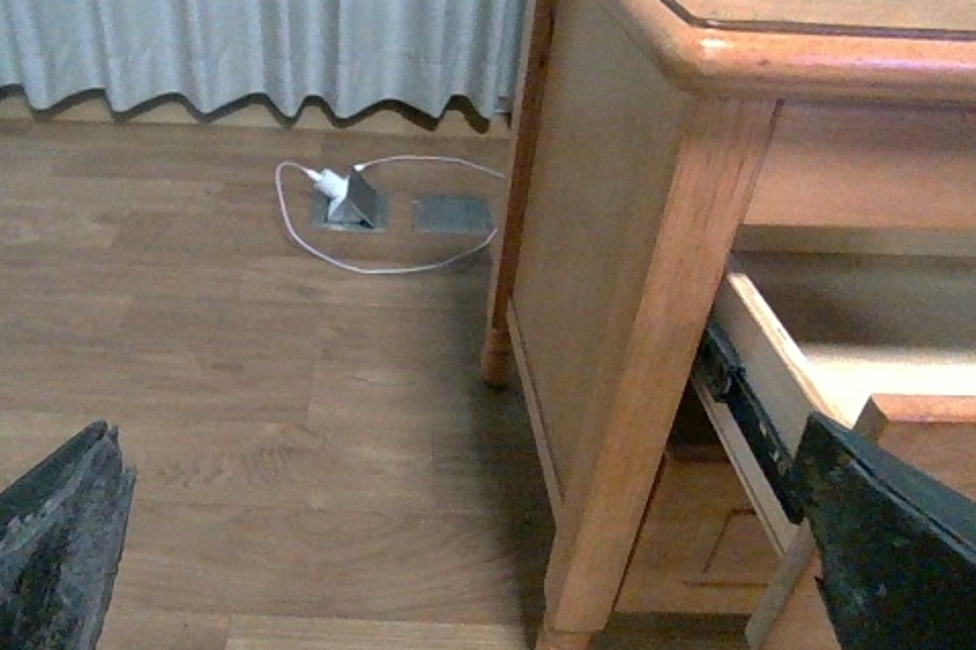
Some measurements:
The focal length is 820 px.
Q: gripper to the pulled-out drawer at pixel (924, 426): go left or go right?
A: right
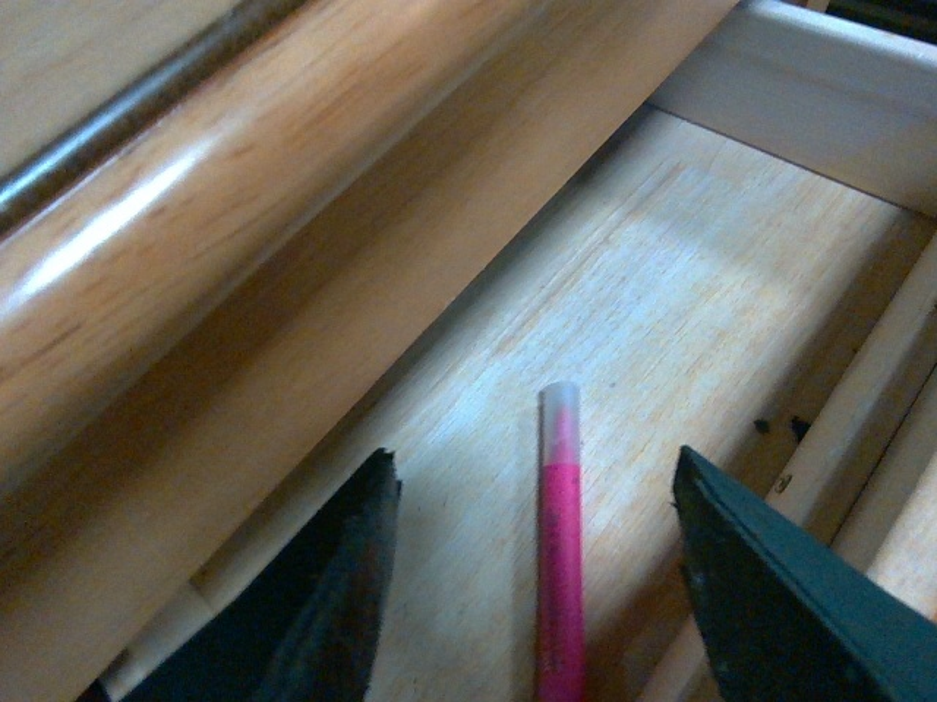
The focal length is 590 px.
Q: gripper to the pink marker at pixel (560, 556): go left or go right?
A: right
